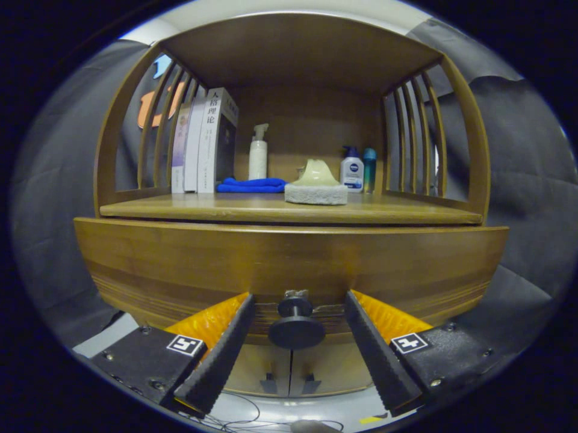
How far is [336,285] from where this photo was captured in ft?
0.457

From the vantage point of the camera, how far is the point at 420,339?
0.184 ft

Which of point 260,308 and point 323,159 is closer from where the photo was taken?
point 260,308

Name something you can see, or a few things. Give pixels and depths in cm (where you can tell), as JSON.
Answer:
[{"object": "folded blue cloth", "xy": [251, 186], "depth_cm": 41.5}, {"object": "countertop", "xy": [294, 208]}, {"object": "sponge", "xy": [316, 193]}, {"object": "white pump bottle", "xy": [257, 154], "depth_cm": 49.3}, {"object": "blue-capped lotion bottle", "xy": [351, 169], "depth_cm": 50.2}, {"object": "drawer knob", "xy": [296, 325], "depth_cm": 10.1}]

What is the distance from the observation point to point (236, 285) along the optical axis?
0.455ft

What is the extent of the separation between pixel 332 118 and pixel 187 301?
61.2 cm

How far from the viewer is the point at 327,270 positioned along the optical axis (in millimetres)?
136

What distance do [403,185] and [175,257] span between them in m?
0.472

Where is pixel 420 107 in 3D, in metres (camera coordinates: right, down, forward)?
(0.282, -0.277, 0.279)

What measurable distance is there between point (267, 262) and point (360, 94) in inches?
24.73

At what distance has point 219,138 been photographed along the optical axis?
15.54 inches

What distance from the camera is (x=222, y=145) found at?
42.1 centimetres

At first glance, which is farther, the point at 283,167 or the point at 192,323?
the point at 283,167

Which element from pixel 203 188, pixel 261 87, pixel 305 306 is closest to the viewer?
pixel 305 306

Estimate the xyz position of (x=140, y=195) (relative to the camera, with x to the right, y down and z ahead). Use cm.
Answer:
(-26.2, -4.4, 26.3)

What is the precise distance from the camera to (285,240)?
0.130 meters

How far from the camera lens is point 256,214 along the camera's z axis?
0.466 ft

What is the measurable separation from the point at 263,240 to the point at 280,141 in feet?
1.583
